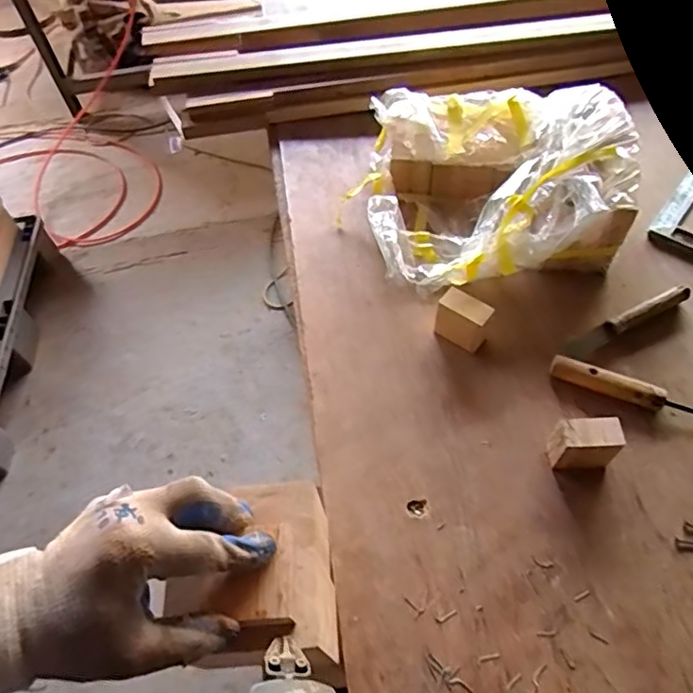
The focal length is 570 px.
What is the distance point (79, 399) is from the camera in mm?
1486

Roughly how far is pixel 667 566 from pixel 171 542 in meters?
0.476

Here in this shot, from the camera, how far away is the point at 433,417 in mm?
640

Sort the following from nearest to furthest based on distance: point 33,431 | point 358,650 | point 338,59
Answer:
point 358,650 < point 338,59 < point 33,431

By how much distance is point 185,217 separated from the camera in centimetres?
185.1

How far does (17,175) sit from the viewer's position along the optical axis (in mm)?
2042

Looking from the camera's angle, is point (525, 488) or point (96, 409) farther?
point (96, 409)

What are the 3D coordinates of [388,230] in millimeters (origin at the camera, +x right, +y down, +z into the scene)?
(53, -147, 718)

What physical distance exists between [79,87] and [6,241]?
813 millimetres

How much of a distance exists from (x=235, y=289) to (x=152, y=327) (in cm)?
26.4

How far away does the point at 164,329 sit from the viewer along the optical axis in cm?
163.4

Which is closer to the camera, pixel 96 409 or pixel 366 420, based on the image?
pixel 366 420

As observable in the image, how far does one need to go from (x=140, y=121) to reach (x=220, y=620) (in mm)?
2190

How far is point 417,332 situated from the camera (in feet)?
2.308

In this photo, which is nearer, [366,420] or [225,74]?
[366,420]

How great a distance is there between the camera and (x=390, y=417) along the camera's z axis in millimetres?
642

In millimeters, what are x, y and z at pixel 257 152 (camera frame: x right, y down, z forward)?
(-318, -692, 2020)

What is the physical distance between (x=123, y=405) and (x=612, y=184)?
127.0 centimetres

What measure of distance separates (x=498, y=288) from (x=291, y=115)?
0.463 m

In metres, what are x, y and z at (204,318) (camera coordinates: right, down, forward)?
(-0.411, -0.081, 1.639)

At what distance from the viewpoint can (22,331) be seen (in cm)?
161.5

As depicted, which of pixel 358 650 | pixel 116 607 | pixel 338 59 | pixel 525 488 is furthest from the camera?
pixel 338 59

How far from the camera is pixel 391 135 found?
842 mm
